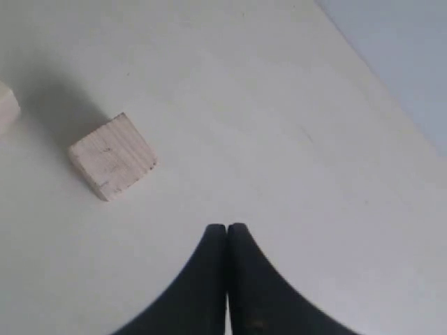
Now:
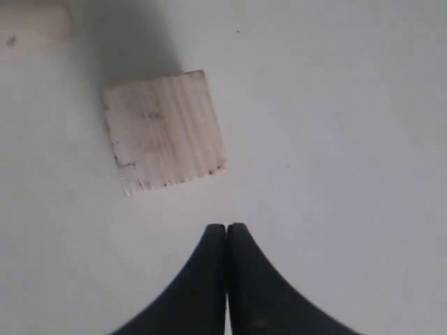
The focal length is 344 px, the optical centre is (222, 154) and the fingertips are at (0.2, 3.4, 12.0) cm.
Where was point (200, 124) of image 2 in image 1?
[134, 144]
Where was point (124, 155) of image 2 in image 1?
[99, 179]
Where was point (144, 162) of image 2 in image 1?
[113, 178]
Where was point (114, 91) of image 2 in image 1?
[77, 144]
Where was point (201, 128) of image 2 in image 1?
[135, 145]
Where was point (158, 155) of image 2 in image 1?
[118, 171]
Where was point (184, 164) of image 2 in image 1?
[134, 170]
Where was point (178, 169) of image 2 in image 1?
[133, 174]
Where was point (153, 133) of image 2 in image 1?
[110, 160]
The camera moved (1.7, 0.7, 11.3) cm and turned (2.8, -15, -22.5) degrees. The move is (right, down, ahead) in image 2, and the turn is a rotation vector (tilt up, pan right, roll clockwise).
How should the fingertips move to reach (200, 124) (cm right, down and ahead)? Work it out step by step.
Same point in image 1: (134, 144)
Lens distortion: small
Without the rotation = (134, 144) rotated by (-2.8, 15, 22.5) degrees = (231, 146)
Disparity in x = 231 − 200 = 31 px
Pixels from centre = 231 − 222 = 9 px
Depth = (focal length × move right − pixels from centre × move ahead) ÷ disparity = (344 × 1.7 − 9 × 11.3) ÷ 31 = (584.8 − 101.7) ÷ 31 = 483.1 ÷ 31 = 15.6 cm
Right of the camera = (x − centre x) × depth ÷ focal length = (200 − 222) × 15.6 ÷ 344 = -1.0 cm
Down from the camera = (y − centre y) × depth ÷ focal length = (124 − 154) × 15.6 ÷ 344 = -1.4 cm
From the fingertips = (right, down, depth) − fingertips = (-1.0, -1.4, 15.6) − (0.2, 3.4, 12.0) = (-1.2, -4.8, 3.6) cm
Would closing now pinch that exact spot? no
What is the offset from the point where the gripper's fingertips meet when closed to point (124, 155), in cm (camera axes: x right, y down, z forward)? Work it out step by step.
Same point in image 1: (99, 179)
Lens distortion: small
Without the rotation = (99, 179) rotated by (-2.8, 15, 22.5) degrees = (188, 164)
Disparity in x = 188 − 124 = 64 px
Pixels from centre = 188 − 222 = -34 px
Depth = (focal length × move right − pixels from centre × move ahead) ÷ disparity = (344 × 1.7 − (-34) × 11.3) ÷ 64 = (584.8 − (-384.2)) ÷ 64 = 969 ÷ 64 = 15.1 cm
Right of the camera = (x − centre x) × depth ÷ focal length = (124 − 222) × 15.1 ÷ 344 = -4.3 cm
Down from the camera = (y − centre y) × depth ÷ focal length = (155 − 154) × 15.1 ÷ 344 = 0.0 cm
From the fingertips = (right, down, depth) − fingertips = (-4.3, 0.0, 15.1) − (0.2, 3.4, 12.0) = (-4.5, -3.4, 3.1) cm
Would closing now pinch that exact spot? no
